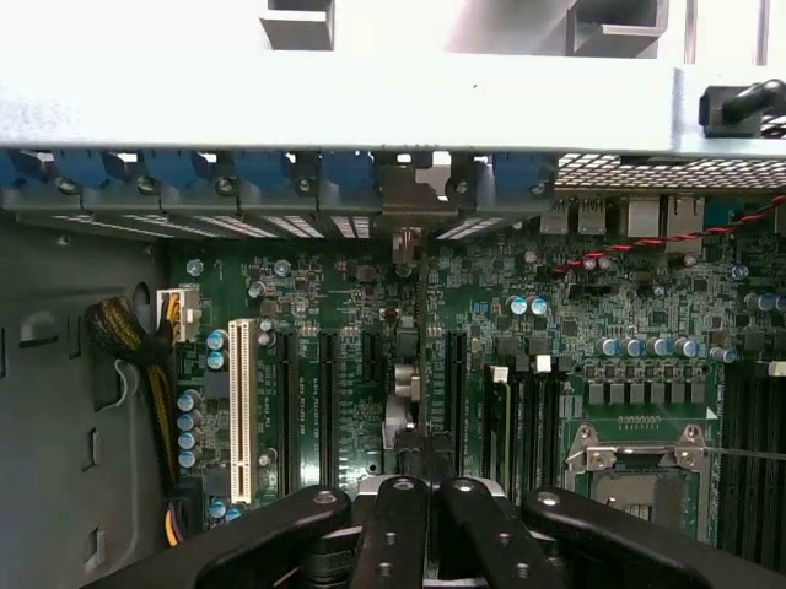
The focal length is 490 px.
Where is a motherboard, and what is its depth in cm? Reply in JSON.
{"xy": [580, 379], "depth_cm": 24.2}
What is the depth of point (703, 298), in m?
0.243
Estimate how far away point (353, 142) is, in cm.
8.5
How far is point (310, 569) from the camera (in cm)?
9.3
